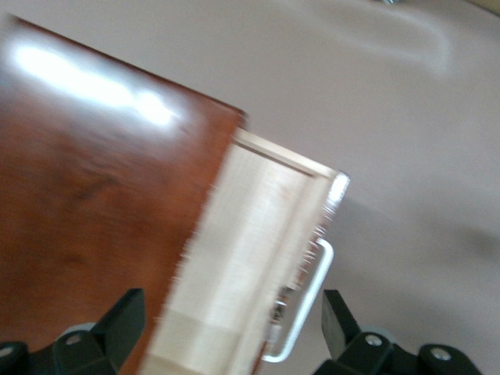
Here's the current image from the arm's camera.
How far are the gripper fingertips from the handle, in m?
approximately 0.231m
